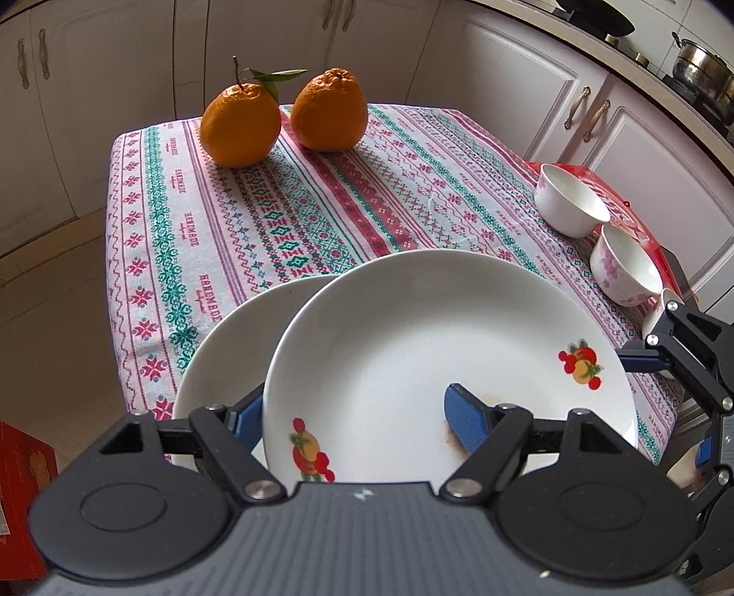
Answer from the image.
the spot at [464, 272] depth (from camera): 17 cm
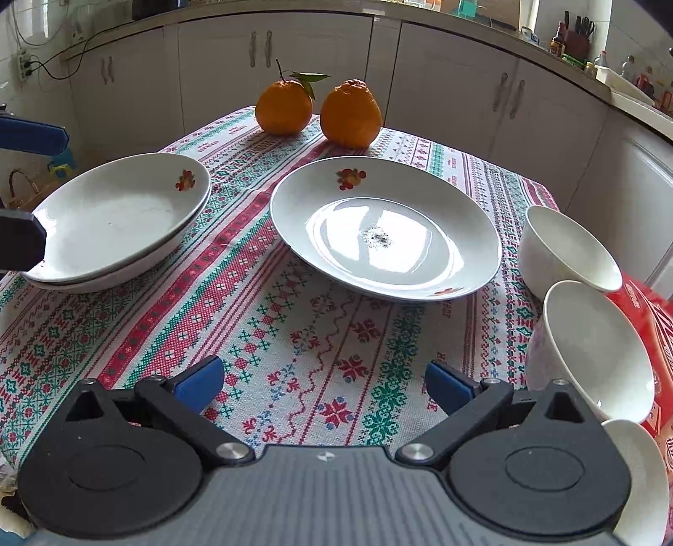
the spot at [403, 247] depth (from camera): 24 cm
